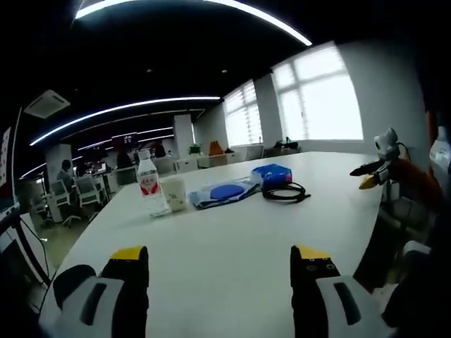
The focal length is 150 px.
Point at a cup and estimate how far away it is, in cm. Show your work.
Location: (173, 186)
Endpoints: (164, 196), (185, 191)
Apparent size = √((185 − 164)² + (196 − 191)²) = 22 px
True size ≈ 5.9 cm
Depth = focal length × true size ÷ apparent size = 150 × 5.9 ÷ 22 = 40.2 cm
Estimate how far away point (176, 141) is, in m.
5.40
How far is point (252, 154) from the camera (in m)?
2.90
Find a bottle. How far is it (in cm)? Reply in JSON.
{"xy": [156, 203], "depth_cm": 36.6}
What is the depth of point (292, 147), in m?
2.44
